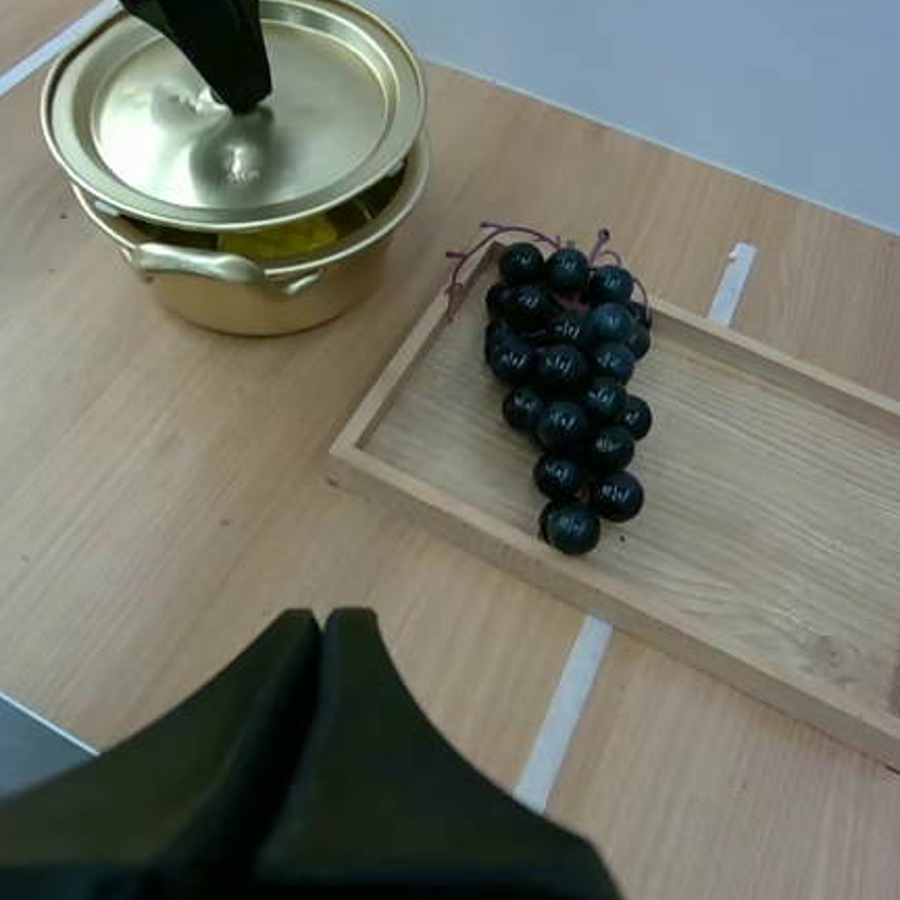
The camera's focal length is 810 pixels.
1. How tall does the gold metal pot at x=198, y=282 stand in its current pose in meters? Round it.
0.09m.
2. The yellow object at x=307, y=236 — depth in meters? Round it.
0.34m.
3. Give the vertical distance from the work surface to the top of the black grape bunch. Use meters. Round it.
0.06m.
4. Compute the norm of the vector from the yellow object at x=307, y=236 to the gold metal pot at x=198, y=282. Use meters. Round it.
0.05m.
